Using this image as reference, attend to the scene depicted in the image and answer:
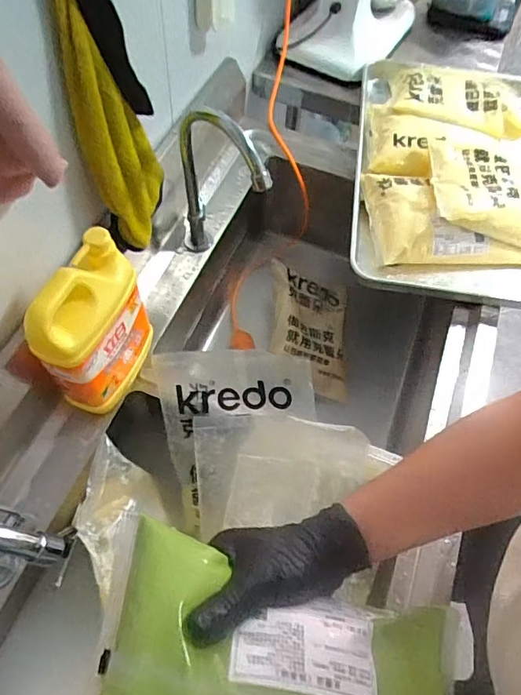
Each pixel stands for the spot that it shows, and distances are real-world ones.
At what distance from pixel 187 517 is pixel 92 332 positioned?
304 millimetres

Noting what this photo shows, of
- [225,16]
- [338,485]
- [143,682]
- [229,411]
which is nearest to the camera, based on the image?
[143,682]

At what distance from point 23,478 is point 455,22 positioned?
4.573ft

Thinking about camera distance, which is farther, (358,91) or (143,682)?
(358,91)

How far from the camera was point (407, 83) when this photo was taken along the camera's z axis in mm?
956

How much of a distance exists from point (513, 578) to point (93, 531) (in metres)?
0.479

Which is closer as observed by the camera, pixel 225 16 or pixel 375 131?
pixel 225 16

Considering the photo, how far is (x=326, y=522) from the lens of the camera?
1.251 ft

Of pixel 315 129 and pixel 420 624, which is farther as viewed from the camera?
pixel 315 129

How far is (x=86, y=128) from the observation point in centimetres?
56.0

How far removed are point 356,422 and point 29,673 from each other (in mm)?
613

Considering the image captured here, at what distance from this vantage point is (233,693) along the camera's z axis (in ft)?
0.964

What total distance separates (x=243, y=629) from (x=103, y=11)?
0.566 m

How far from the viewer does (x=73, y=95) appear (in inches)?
20.95

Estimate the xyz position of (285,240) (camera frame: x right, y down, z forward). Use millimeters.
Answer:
(52, -223, 1032)

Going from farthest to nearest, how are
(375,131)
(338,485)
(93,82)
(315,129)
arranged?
(315,129), (375,131), (338,485), (93,82)

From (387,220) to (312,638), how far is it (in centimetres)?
64.3

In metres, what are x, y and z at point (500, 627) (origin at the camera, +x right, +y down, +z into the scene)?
(0.227, 0.266, 0.468)

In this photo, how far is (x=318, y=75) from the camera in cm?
105.3

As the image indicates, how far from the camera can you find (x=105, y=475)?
623 mm

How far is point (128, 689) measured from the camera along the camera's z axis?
289 millimetres

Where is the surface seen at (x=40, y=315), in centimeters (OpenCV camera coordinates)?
(-22.3, -3.2, 50.2)

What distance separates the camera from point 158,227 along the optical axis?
2.710 feet
